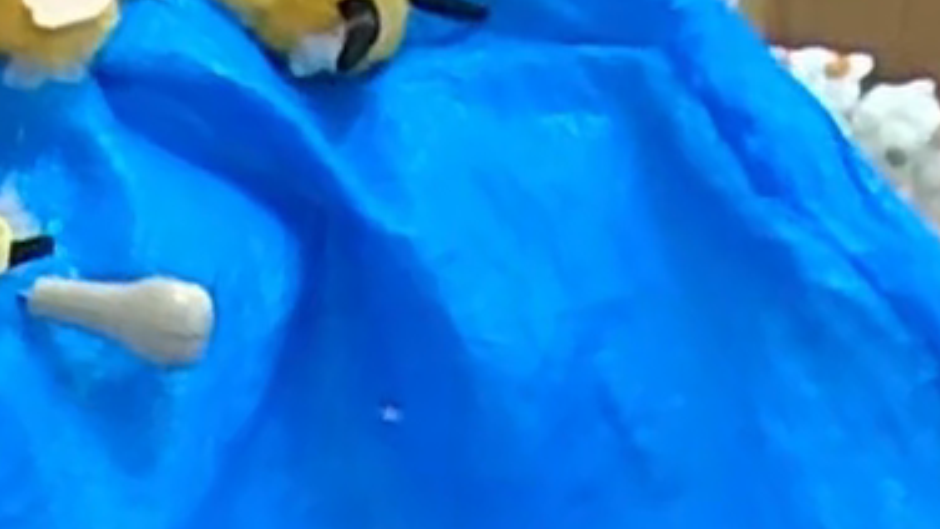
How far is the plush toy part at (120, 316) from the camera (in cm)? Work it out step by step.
Edges: (28, 288), (213, 333)
Physical span ≈ 4.9 cm
Span in the image = sqrt((213 - 28)^2 + (333 - 288)^2) = 190 px
Focal length ≈ 1800 px
Distance from the camera = focal length * physical span / span in the image = 1800 * 4.9 / 190 = 46.4 cm
